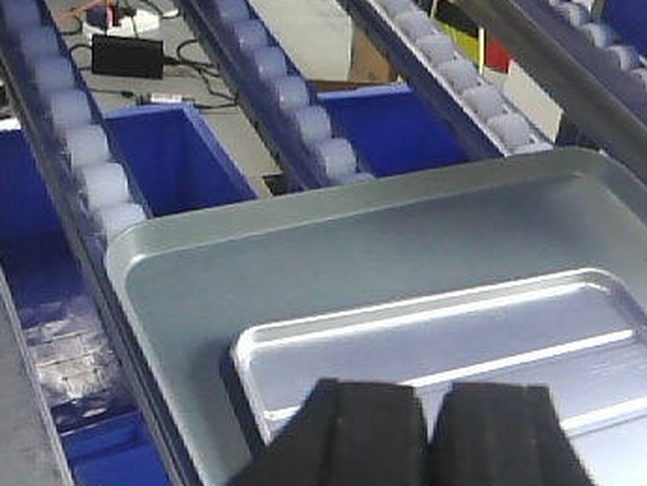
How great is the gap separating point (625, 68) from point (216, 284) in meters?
0.395

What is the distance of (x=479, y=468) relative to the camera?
9.2 centimetres

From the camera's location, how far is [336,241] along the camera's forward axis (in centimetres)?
50.8

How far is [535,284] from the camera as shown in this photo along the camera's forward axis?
1.651 feet

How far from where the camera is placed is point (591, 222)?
0.560 m

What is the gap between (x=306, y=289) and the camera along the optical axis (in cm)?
47.2

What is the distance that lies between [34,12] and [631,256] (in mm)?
416

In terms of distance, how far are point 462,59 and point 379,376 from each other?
380mm

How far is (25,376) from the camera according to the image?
36.9 cm

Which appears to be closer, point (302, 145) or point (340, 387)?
point (340, 387)

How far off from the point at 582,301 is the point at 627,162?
0.522 ft

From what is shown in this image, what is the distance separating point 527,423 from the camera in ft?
0.329

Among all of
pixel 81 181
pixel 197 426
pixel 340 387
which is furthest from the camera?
pixel 81 181

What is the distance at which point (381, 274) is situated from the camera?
49.2cm

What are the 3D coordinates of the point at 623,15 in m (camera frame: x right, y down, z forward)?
(0.254, -0.193, 0.774)

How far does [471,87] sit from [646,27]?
167 mm

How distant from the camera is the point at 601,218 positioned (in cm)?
56.5

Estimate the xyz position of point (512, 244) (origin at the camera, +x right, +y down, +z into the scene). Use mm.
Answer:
(109, 1, 530)

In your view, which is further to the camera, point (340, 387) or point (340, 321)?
point (340, 321)

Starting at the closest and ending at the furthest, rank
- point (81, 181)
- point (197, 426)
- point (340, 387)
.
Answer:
point (340, 387) → point (197, 426) → point (81, 181)

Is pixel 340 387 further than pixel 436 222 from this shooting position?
No

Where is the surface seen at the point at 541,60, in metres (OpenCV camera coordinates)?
(0.170, -0.143, 0.721)

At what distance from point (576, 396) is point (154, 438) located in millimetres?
197
